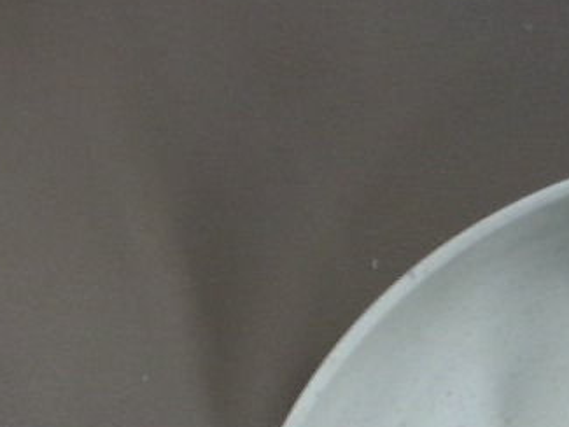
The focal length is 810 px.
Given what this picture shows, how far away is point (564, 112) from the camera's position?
186mm

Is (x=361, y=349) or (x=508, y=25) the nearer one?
(x=361, y=349)

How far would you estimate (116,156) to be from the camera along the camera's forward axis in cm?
17.9

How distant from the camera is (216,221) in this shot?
0.594 ft

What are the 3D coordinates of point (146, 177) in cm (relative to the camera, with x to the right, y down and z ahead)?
(-3.1, -0.8, 18.0)

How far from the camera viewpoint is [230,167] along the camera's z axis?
0.593 feet

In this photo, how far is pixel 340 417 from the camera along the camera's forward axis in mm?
168

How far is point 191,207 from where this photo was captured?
0.18 m

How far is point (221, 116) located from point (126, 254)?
3.7cm

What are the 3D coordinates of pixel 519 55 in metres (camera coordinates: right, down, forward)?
(0.053, -0.036, 0.185)

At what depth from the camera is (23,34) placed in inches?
6.93

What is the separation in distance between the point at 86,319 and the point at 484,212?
0.302ft

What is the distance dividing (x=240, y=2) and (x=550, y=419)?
0.11 meters

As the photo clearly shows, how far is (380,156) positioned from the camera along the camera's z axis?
0.18m

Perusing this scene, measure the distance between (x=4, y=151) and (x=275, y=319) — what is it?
71mm

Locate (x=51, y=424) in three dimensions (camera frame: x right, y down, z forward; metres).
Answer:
(-0.052, 0.047, 0.181)

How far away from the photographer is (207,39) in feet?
0.59

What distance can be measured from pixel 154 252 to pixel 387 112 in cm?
6.1

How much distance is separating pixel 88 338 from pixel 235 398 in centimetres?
3.5
